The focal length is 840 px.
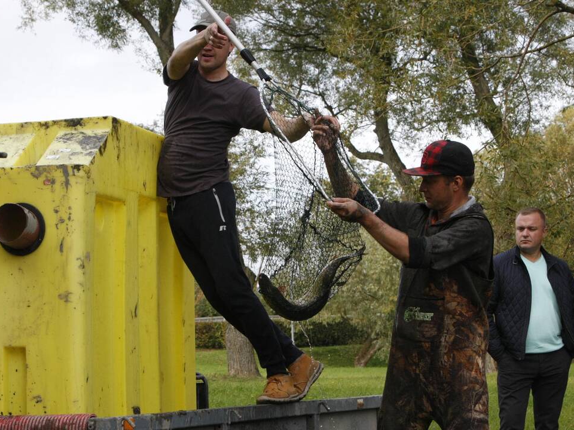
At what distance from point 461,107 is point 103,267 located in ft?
32.8

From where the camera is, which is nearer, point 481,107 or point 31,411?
point 31,411

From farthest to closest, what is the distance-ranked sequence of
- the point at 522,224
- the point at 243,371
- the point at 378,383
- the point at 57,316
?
the point at 243,371 > the point at 378,383 > the point at 522,224 > the point at 57,316

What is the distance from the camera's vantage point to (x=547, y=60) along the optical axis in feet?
45.7

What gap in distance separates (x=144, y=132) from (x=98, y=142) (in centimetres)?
47

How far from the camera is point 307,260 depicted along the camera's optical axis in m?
4.53

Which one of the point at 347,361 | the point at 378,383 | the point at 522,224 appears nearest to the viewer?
the point at 522,224

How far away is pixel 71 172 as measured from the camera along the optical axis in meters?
3.24

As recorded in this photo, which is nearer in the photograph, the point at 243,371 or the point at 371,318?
the point at 243,371

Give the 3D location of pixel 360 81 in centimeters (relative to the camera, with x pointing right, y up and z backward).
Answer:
(145, 264, -1660)

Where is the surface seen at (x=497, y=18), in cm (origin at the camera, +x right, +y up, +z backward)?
(280, 262, -1119)

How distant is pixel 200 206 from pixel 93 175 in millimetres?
716

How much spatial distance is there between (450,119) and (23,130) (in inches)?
386

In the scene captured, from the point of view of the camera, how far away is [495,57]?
1119cm

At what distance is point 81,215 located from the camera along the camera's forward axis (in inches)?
128

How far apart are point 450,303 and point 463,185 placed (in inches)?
22.7

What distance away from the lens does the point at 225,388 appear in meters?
14.6

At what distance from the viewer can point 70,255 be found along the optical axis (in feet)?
10.6

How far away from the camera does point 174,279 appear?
4.13m

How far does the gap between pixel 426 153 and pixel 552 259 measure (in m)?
2.89

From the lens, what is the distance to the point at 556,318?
632 centimetres

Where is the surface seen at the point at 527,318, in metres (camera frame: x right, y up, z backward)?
(1.78, -0.77, -6.25)
